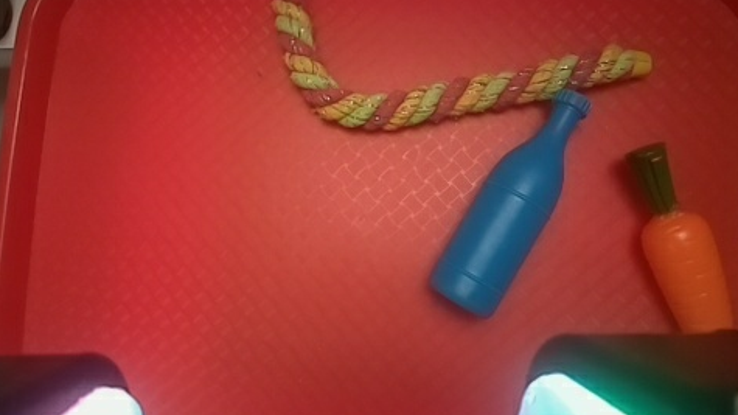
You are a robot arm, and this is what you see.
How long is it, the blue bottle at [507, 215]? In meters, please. It measures roughly 0.11 m.
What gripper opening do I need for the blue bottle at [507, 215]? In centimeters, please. About 3 cm across.
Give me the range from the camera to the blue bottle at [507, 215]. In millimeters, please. Looks like 220 mm.
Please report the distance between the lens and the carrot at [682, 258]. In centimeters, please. It's roughly 21 cm from the lens.
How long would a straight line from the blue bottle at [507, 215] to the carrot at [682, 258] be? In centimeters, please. Approximately 8 cm.
